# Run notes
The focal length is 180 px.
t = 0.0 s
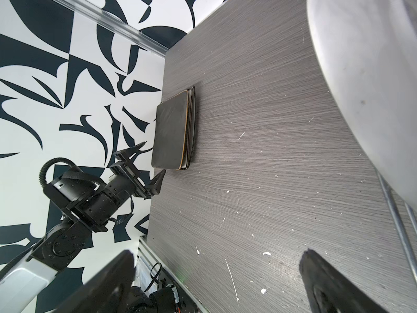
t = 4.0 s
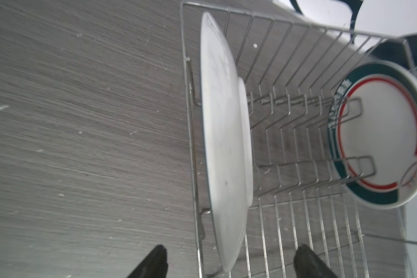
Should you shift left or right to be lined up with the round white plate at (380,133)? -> right
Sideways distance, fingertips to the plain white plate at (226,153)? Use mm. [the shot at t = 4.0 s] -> 2 to the left
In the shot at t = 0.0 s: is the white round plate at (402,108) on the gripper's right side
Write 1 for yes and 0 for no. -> 1
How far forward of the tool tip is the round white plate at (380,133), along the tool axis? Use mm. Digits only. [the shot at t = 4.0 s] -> 160
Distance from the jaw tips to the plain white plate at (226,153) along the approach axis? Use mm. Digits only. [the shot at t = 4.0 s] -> 18
